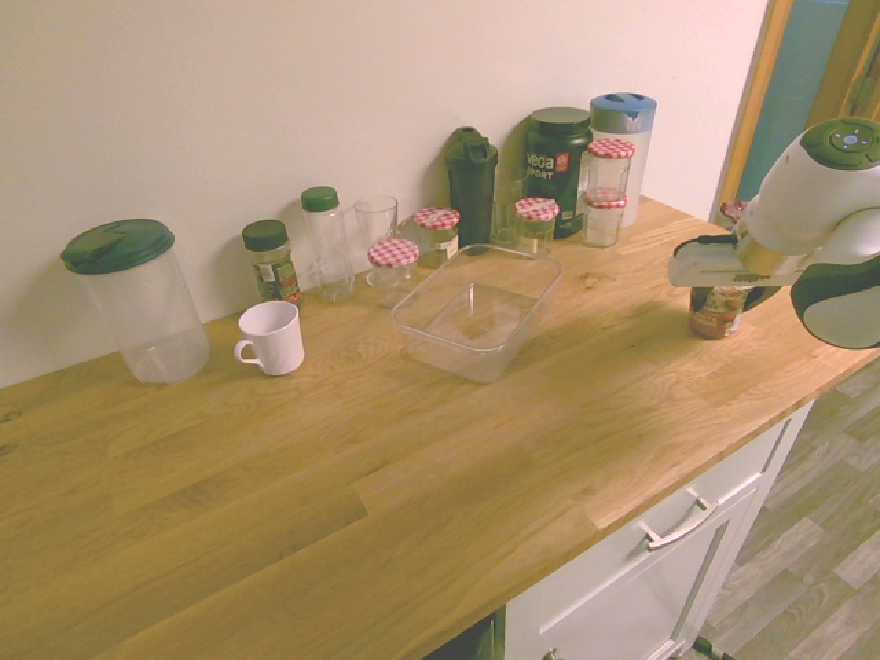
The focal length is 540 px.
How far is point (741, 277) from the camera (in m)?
0.69
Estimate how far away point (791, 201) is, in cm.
52.7
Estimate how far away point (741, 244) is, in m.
0.62
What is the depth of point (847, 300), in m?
0.48
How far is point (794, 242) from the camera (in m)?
0.57
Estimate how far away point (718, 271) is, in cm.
68.3
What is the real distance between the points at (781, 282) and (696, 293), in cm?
10.1
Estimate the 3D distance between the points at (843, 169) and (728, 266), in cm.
19.8
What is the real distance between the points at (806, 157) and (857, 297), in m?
0.14
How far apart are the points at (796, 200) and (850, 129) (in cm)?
7.1
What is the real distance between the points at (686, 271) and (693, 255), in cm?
2.9
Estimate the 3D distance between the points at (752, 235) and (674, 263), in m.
0.11
